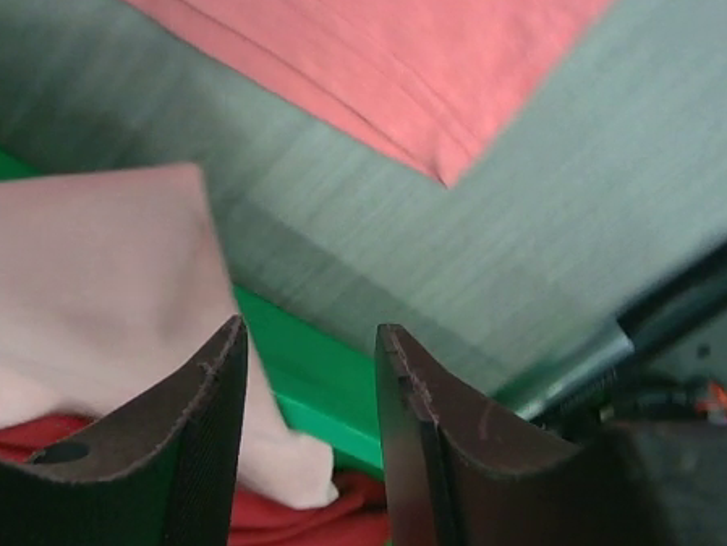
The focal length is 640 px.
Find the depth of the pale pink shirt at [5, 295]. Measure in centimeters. Roughly 14.8 centimetres from the viewpoint.
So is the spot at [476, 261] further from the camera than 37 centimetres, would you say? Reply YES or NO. NO.
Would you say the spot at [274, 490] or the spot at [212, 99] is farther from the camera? The farther one is the spot at [274, 490].
